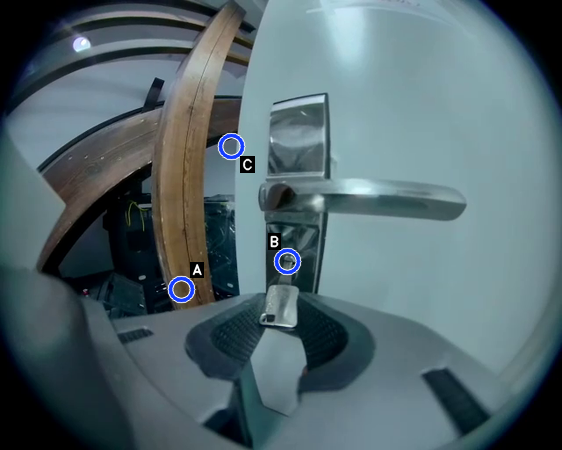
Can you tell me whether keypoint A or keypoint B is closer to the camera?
keypoint B
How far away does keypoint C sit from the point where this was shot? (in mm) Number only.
2043
